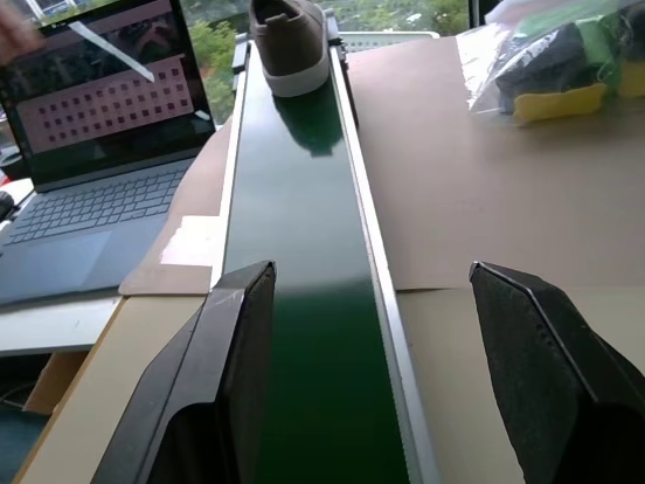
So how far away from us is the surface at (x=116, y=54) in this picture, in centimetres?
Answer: roughly 63.2 centimetres
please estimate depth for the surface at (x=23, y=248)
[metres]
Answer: roughly 0.556 metres
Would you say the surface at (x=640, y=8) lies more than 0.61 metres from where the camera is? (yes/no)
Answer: no
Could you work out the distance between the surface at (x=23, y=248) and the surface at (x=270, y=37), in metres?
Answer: roughly 0.416 metres
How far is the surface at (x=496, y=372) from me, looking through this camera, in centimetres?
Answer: roughly 9.0 centimetres
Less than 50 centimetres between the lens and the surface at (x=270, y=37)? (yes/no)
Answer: yes
